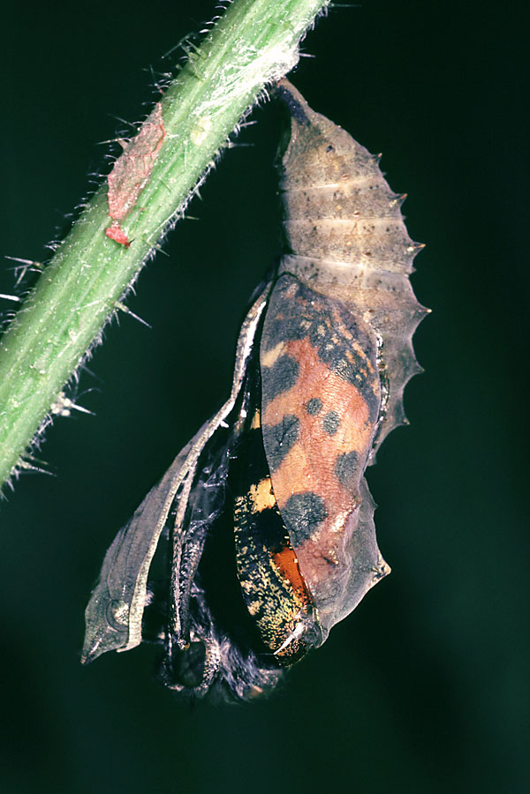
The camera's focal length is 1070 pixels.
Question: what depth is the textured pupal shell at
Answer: 4.1 cm

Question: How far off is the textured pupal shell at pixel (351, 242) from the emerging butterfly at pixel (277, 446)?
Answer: 0.9 cm

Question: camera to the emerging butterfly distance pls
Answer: 3.8 cm

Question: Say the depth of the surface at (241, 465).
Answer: 3.9 cm

